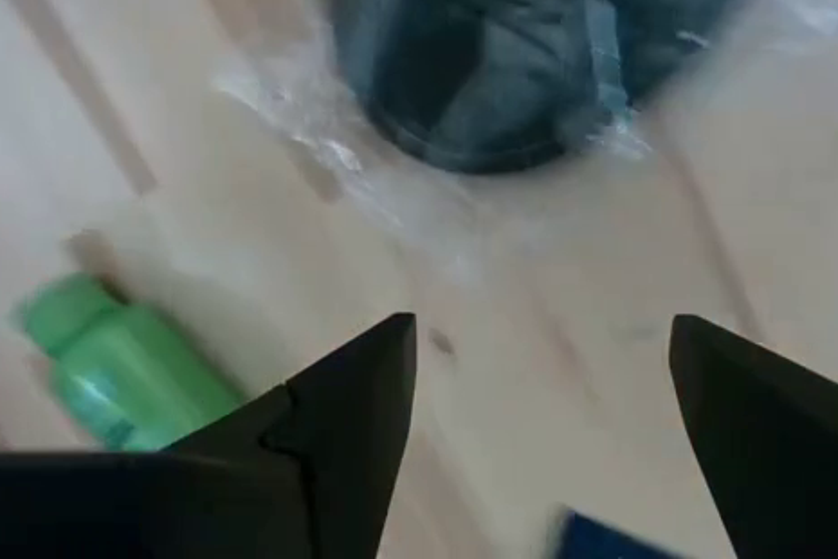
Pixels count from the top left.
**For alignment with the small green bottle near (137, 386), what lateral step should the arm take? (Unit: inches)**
My estimate is 4 inches left.

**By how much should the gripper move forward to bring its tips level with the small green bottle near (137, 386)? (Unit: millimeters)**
The small green bottle near (137, 386): 39 millimeters.

